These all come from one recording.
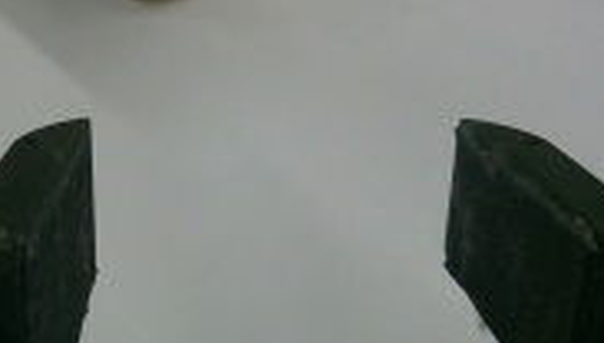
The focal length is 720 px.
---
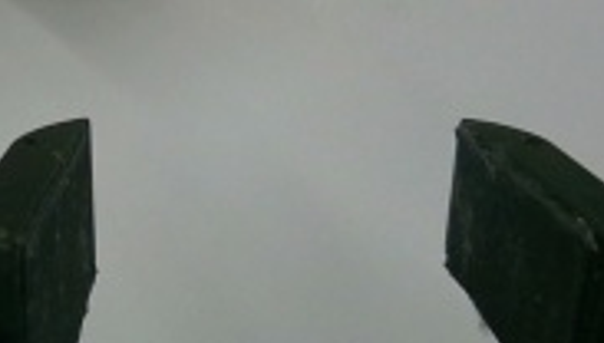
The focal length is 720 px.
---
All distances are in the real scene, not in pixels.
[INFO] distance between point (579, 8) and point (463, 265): 24cm.
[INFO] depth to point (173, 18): 29cm.
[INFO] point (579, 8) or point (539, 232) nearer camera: Point (539, 232).
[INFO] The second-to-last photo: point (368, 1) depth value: 33cm.
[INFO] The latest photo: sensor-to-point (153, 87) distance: 27cm.
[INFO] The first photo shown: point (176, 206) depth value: 25cm.
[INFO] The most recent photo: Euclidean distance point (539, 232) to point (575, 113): 21cm.
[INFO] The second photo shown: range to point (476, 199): 10cm.
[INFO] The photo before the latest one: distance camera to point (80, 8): 31cm.
